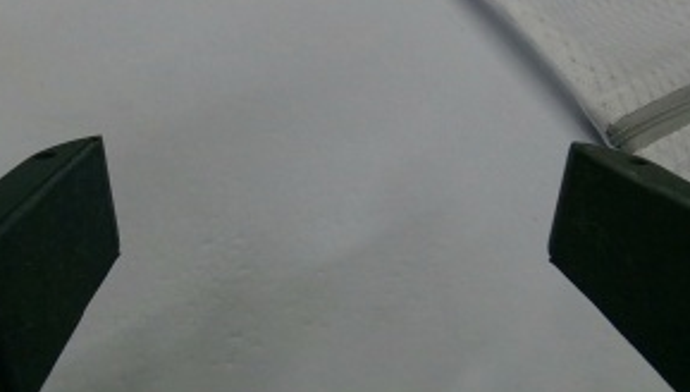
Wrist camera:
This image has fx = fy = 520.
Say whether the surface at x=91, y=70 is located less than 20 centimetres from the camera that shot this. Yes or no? yes
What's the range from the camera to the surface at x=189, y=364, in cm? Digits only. 12.4
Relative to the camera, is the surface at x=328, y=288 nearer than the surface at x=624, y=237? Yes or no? no
